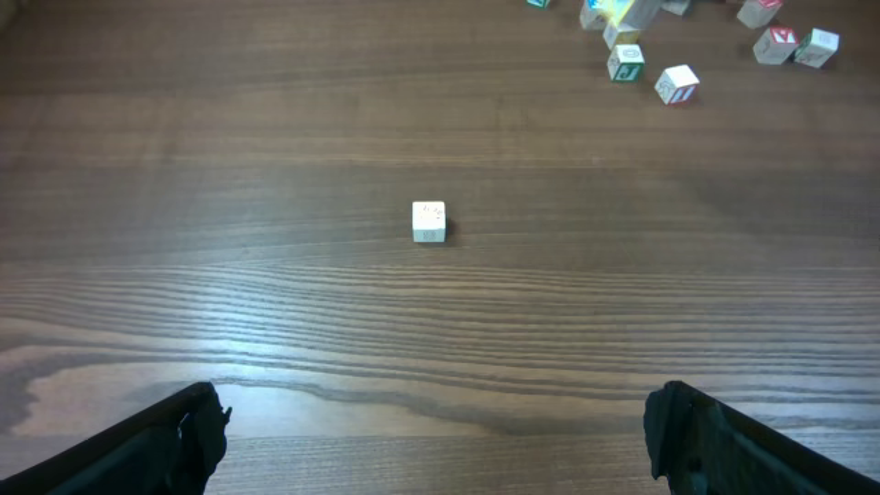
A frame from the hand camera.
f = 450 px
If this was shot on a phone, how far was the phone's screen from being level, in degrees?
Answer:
26
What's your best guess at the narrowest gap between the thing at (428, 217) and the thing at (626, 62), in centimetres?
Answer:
28.4
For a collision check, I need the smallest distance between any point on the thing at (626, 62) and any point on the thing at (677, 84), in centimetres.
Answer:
2.4
